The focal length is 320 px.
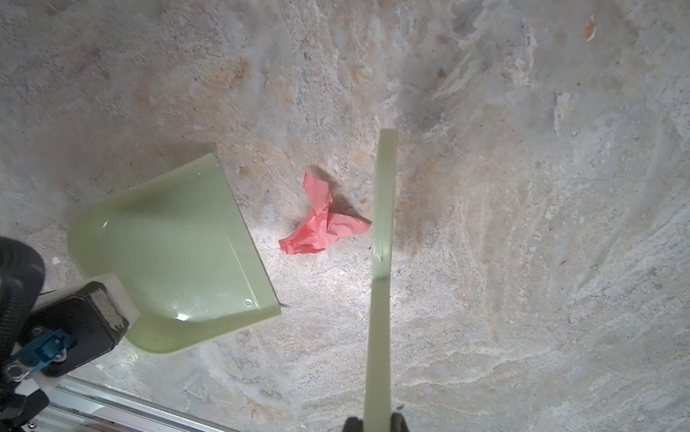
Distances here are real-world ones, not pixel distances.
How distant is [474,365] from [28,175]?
404 mm

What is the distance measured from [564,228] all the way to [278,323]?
0.799 feet

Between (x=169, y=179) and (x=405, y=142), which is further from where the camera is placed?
(x=169, y=179)

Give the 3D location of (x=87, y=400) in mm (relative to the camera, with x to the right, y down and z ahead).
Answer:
(-280, 189, 344)

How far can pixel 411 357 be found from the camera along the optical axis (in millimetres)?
269

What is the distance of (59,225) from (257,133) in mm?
198

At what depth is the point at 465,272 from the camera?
242 millimetres

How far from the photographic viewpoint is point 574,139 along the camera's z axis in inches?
8.15

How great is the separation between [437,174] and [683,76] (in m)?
0.153

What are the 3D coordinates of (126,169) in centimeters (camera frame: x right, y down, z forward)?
(-17.1, -3.2, 26.8)

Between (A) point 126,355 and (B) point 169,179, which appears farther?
(A) point 126,355

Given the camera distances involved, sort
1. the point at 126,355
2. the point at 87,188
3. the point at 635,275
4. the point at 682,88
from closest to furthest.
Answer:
the point at 682,88 → the point at 635,275 → the point at 87,188 → the point at 126,355

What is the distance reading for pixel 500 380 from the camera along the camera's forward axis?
10.23 inches

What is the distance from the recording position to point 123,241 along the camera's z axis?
11.06 inches

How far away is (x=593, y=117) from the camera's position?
20.2 cm

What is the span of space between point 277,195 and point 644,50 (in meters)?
0.253

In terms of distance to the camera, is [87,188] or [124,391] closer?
[87,188]

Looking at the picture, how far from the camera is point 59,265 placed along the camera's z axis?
0.303m

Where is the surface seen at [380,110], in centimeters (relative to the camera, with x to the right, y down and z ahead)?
(2.5, -6.6, 22.5)

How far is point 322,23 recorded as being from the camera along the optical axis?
0.717ft

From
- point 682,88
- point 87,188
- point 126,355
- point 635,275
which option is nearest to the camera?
point 682,88

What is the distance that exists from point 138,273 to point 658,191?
0.409 metres

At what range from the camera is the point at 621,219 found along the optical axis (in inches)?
8.38
